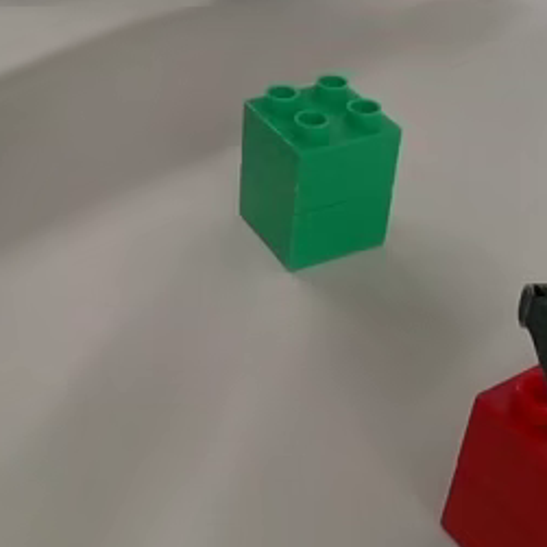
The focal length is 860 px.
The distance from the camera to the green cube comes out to 227 mm.
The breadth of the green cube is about 44 mm.
